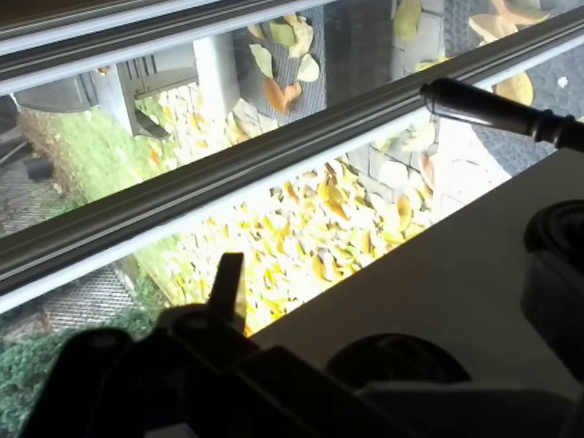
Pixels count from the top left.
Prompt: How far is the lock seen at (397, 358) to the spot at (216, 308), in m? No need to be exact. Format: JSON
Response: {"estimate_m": 0.11}

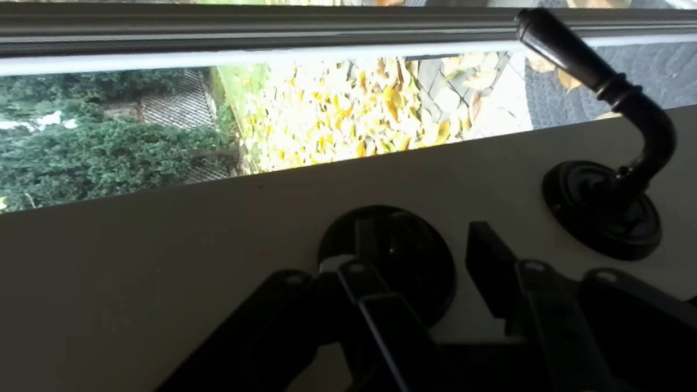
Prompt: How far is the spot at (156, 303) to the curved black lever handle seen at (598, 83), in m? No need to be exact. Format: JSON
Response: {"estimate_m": 0.24}

